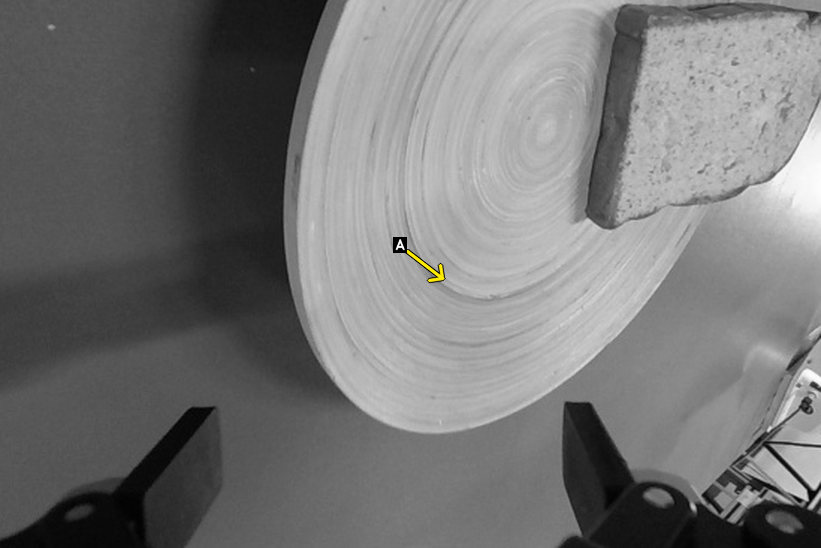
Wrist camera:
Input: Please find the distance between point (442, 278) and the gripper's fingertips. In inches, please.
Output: 4.0
